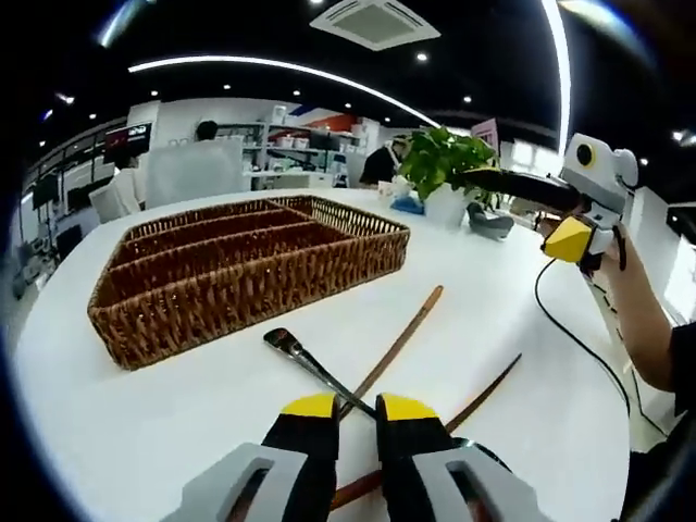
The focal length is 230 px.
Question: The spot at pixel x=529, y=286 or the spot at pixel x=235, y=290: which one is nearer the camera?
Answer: the spot at pixel x=235, y=290

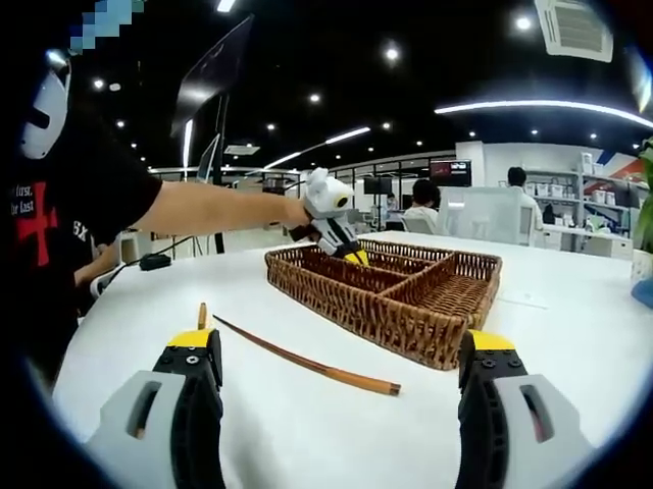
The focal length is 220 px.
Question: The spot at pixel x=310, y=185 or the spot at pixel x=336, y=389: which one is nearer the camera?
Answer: the spot at pixel x=336, y=389

